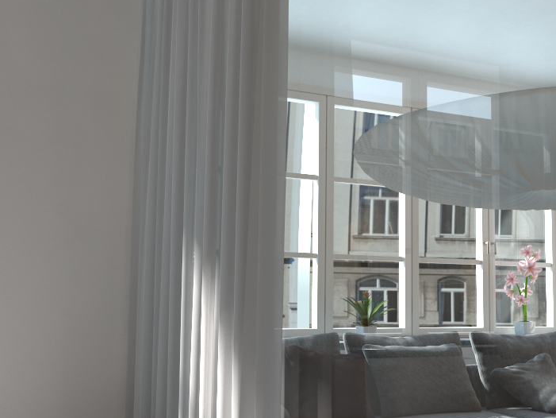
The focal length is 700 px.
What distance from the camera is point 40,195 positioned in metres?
3.15

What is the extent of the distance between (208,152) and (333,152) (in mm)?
596

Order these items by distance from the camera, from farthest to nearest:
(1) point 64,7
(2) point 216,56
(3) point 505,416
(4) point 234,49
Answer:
(1) point 64,7 > (2) point 216,56 > (4) point 234,49 > (3) point 505,416

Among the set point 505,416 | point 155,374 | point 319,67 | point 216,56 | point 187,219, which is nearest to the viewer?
point 505,416

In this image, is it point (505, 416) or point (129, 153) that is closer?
point (505, 416)

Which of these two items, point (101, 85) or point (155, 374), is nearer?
point (155, 374)

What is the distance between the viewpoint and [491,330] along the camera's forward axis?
1057 mm

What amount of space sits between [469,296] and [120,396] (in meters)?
2.42

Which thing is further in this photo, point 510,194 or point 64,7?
point 64,7

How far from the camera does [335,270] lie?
61.0 inches

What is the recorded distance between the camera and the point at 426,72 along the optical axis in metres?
1.27

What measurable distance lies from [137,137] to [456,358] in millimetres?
2283

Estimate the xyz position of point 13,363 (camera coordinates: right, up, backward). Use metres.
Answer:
(-1.13, -0.66, -3.03)

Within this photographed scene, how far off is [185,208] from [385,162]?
3.34 ft

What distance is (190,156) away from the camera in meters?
2.29

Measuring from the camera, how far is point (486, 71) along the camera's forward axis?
43.8 inches

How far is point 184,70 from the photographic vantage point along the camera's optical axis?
2.46 m

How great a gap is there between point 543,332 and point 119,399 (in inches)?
101

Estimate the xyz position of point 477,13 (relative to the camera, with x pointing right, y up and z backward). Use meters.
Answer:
(0.32, 0.32, -1.15)

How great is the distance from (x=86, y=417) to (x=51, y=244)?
784 mm

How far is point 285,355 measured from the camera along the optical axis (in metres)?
1.78

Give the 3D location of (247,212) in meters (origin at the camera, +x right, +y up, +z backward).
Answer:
(-0.08, -0.01, -1.79)

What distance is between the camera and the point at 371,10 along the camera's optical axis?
148 cm
